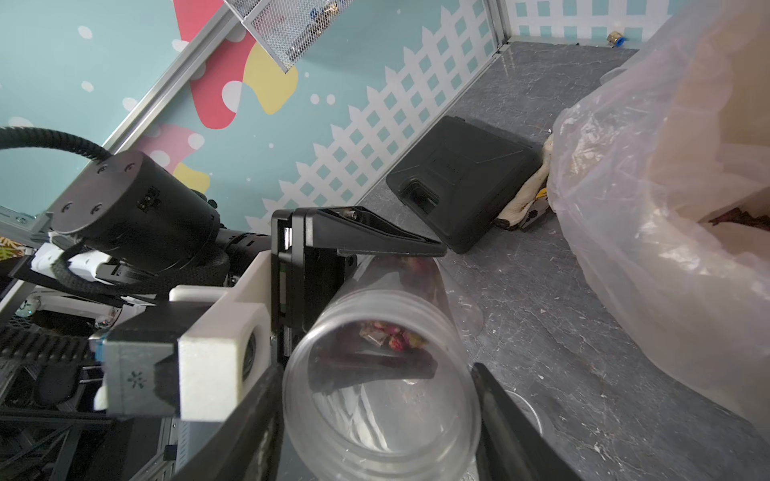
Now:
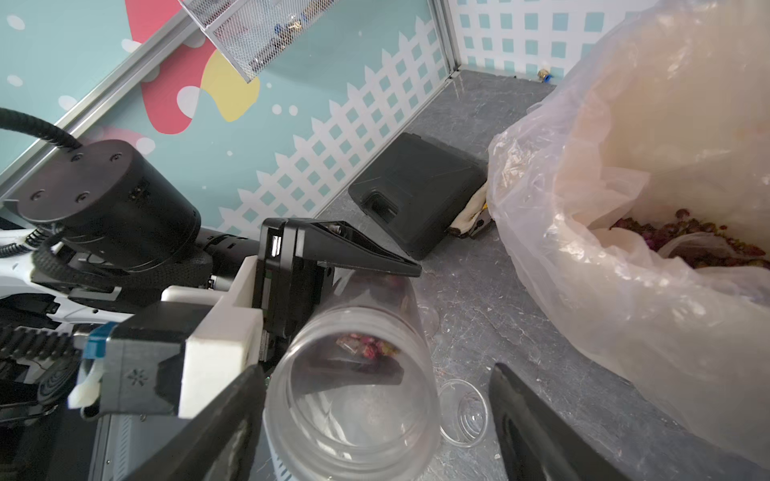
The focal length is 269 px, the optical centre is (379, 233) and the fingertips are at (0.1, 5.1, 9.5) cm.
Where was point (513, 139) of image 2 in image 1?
[588, 113]
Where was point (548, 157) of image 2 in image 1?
[640, 134]
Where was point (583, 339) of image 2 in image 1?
[682, 366]
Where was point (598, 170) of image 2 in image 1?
[714, 148]
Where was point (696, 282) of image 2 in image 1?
out of view
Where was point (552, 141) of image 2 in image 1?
[648, 112]
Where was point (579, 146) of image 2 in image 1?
[687, 117]
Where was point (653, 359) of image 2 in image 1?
out of view
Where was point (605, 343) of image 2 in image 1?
[725, 376]
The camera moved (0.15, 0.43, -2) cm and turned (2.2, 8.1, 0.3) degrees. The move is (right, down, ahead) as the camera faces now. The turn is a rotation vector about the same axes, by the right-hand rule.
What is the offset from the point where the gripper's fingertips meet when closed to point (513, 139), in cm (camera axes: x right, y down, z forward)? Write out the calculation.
Same point in image 1: (588, 113)
Lens distortion: small
With the camera's turn undone = (588, 113) rotated by (-2.2, -8.1, -0.3) degrees = (530, 134)
Disparity in x = 530 - 513 = 17 px
Pixels from centre = 530 - 379 = 151 px
Depth = (focal length * move right - pixels from centre * move ahead) / disparity = (269 * 0.15 - 151 * (-2)) / 17 = (40.35 - (-302)) / 17 = 342.35 / 17 = 20.1 cm
Right of the camera ~ 10.0 cm
Down from the camera ~ -6.5 cm
From the fingertips = (right, down, depth) - fingertips = (10.0, -6.5, 20.1) - (0.1, 5.1, 9.5) = (9.9, -11.6, 10.6) cm
Would the fingertips close on that exact spot? no
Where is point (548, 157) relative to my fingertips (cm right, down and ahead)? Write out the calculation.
Same point in image 1: (640, 134)
Lens distortion: small
With the camera's turn undone = (640, 134) rotated by (-2.2, -8.1, -0.3) degrees = (572, 155)
Disparity in x = 572 - 548 = 24 px
Pixels from centre = 572 - 379 = 193 px
Depth = (focal length * move right - pixels from centre * move ahead) / disparity = (269 * 0.15 - 193 * (-2)) / 24 = (40.35 - (-386)) / 24 = 426.35 / 24 = 17.8 cm
Right of the camera ~ 11.2 cm
Down from the camera ~ -4.7 cm
From the fingertips = (right, down, depth) - fingertips = (11.2, -4.7, 17.8) - (0.1, 5.1, 9.5) = (11.1, -9.8, 8.3) cm
Would the fingertips close on that exact spot? no
